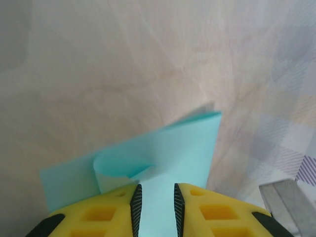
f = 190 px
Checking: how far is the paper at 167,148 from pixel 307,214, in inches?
About 4 in.
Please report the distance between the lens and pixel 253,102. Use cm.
Roughly 15 cm.
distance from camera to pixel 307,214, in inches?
4 in.
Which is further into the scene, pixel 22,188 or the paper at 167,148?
The farther one is the paper at 167,148.
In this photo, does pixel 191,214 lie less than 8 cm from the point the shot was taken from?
yes
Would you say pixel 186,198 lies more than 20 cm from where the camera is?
no
